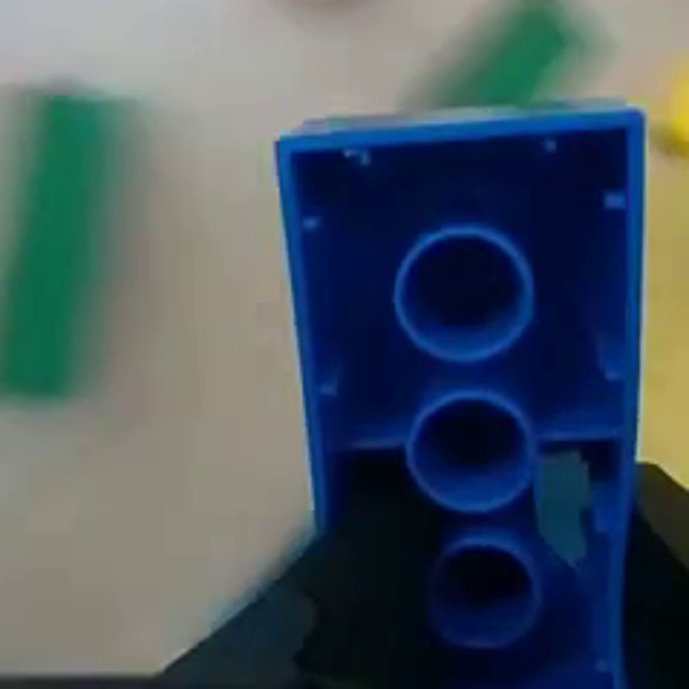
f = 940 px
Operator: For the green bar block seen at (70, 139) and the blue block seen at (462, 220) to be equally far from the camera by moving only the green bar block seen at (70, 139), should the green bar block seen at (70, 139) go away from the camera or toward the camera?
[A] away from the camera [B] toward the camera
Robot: [B] toward the camera
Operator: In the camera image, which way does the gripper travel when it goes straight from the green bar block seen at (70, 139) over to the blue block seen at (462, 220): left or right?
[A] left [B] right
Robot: [B] right
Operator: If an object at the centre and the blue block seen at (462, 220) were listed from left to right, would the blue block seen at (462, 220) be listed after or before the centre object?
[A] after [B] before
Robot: [A] after
